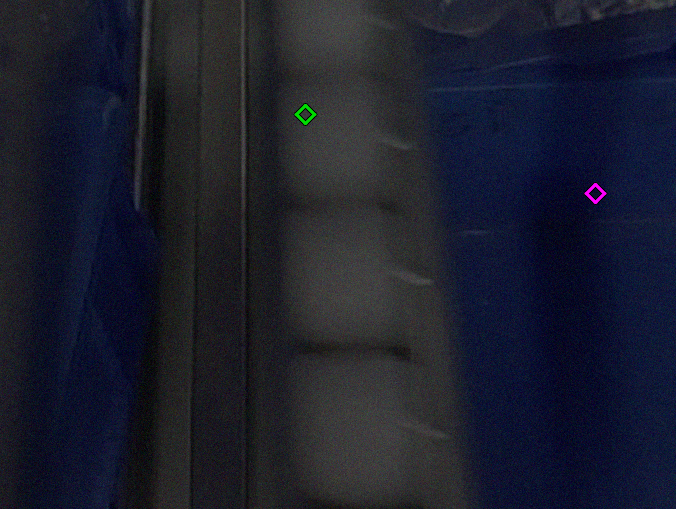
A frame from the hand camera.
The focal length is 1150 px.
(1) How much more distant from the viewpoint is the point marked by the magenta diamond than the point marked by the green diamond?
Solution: around 54.2 centimetres
